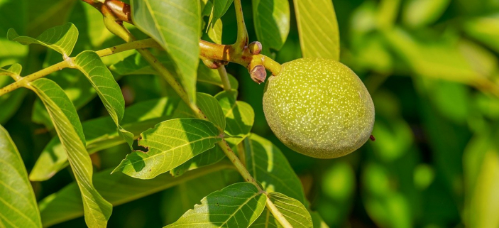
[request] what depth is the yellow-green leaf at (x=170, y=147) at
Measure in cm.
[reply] 33.2 centimeters.
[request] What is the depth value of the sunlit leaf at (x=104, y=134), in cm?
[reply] Roughly 41.4 centimeters.
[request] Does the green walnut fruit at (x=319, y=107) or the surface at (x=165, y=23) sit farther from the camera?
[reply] The green walnut fruit at (x=319, y=107) lies farther out.
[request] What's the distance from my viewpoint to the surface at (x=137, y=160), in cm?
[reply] The surface at (x=137, y=160) sits about 32.8 centimeters away.
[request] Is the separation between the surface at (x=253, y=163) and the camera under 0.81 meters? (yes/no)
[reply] Yes
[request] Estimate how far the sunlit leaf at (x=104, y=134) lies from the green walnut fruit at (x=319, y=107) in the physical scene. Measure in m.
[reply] 0.127 meters or so.
